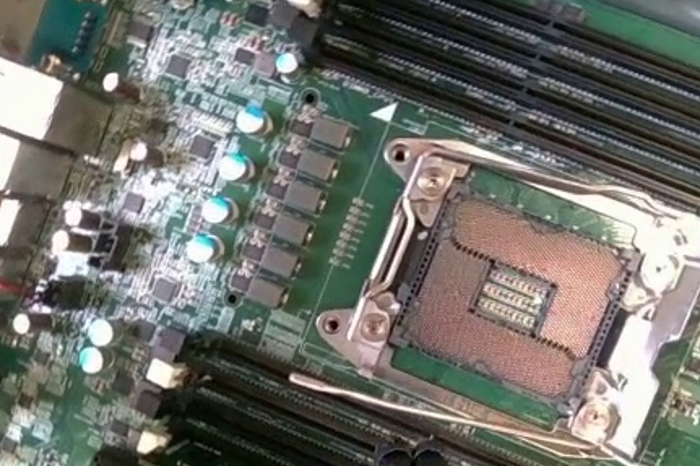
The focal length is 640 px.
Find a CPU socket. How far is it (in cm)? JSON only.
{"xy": [554, 301], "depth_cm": 18.9}
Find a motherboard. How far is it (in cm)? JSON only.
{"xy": [400, 190], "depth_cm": 19.4}
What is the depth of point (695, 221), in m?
0.185
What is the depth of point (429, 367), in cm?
19.4
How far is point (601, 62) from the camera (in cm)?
18.7
